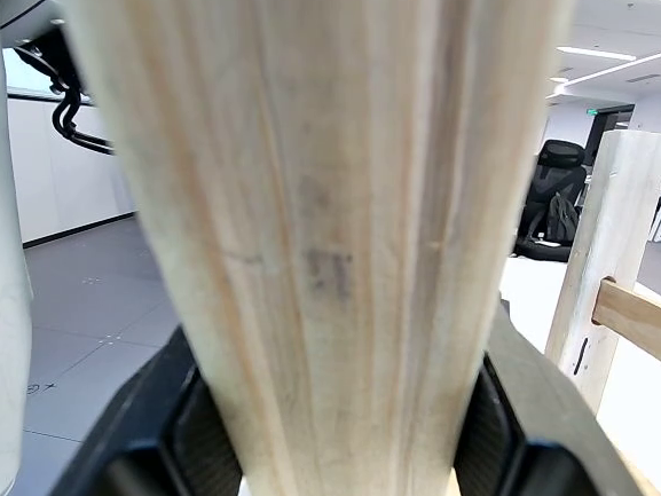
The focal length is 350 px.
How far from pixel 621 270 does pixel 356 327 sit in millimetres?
297

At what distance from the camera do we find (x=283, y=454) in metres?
0.066

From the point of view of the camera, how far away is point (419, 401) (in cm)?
5.9

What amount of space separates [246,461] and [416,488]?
35 millimetres

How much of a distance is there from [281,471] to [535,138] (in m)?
0.075

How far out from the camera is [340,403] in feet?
0.194

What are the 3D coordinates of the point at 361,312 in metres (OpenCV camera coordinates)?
(0.005, 0.010, 0.053)

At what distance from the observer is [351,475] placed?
6.8 cm

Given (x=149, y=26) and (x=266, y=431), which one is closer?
(x=149, y=26)

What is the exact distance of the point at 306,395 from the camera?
59 mm

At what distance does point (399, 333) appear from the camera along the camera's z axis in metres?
0.054

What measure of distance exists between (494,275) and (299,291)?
0.030 meters

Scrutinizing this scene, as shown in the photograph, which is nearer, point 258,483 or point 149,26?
point 149,26

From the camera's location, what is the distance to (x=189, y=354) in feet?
0.208

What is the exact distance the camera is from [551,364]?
6.1 cm

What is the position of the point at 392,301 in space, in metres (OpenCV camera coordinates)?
(0.010, 0.008, 0.053)

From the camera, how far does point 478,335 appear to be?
5.5cm

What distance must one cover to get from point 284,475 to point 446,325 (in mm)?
47

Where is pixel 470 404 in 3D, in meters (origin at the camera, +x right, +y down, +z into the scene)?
(0.026, 0.029, 0.062)
